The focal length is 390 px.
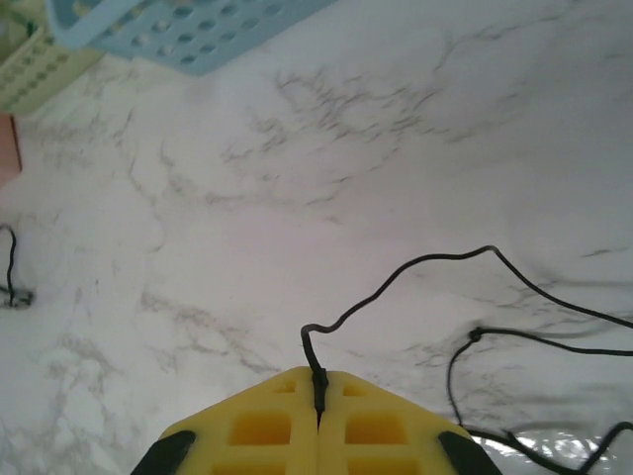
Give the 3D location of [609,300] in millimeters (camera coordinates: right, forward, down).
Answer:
(113, 150, 23)

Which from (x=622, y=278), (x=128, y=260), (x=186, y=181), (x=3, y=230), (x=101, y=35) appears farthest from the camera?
(x=3, y=230)

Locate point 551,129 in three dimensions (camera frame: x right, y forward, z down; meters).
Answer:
(0.095, 0.156, -0.045)

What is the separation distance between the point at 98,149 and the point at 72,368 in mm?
188

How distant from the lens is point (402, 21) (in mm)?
183

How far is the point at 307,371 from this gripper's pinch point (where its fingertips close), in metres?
0.009

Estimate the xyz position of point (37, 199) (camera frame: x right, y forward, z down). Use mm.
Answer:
(-251, 347, -37)

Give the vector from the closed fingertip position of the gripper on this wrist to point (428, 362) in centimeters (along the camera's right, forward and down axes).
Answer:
(5.3, 9.2, 2.3)

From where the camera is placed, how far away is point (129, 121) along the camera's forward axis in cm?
28.1

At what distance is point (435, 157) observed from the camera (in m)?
0.179

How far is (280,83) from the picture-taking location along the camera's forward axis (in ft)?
0.712

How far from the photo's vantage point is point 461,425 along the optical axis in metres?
0.179

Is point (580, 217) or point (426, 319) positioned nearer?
point (580, 217)

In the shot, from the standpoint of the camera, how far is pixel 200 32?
191mm

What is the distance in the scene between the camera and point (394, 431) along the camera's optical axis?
2.80 inches

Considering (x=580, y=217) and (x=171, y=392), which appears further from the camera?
(x=171, y=392)

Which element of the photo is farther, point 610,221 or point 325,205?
point 325,205

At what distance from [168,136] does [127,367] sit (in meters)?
0.177

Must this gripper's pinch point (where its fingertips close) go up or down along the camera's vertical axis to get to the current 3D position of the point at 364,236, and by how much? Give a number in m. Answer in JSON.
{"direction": "up", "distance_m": 0.038}

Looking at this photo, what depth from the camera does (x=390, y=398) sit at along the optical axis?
0.246 feet

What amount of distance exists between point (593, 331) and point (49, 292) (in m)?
0.397

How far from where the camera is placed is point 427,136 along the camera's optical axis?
180 mm

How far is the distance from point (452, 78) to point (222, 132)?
0.446 ft

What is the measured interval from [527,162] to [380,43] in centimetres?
8.9

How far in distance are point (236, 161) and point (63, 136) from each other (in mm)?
189

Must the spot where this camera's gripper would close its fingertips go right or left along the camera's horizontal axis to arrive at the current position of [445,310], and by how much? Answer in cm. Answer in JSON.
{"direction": "right", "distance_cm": 5.9}

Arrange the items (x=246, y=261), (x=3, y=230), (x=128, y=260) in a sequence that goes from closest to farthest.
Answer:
1. (x=246, y=261)
2. (x=128, y=260)
3. (x=3, y=230)
